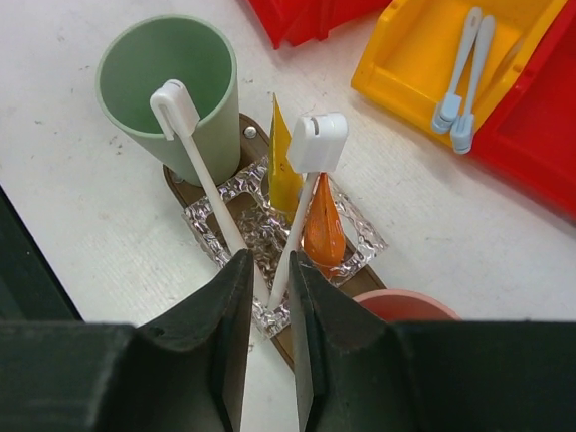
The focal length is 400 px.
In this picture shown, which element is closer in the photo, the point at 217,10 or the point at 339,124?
the point at 339,124

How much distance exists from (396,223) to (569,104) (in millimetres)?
212

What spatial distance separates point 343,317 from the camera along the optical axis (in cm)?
8.4

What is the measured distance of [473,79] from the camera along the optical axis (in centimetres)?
35.6

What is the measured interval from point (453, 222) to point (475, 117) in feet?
0.311

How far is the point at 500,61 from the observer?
0.391m

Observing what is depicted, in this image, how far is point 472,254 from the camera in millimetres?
357

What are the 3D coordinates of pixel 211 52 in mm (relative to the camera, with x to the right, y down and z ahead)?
(-51, -110, 262)

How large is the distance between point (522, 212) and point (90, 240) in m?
0.404

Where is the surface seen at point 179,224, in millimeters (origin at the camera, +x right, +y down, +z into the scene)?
(-103, 8, 374)

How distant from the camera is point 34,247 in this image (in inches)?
14.74

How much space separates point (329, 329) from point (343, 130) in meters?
0.117

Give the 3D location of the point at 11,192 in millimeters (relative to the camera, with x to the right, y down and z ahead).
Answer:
(-280, -24, 389)

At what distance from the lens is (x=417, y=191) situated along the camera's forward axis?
1.227 ft

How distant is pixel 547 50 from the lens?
1.047 feet

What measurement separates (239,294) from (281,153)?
11.8cm

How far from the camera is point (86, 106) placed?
41.1 centimetres

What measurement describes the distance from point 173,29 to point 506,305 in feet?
1.125

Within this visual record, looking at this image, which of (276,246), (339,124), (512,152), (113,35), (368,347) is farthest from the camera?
(113,35)

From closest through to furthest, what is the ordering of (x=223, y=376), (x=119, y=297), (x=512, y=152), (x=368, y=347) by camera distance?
(x=368, y=347), (x=223, y=376), (x=512, y=152), (x=119, y=297)

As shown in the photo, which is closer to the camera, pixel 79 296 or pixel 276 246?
pixel 276 246

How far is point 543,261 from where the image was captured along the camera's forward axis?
1.159 feet

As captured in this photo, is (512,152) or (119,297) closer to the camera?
(512,152)
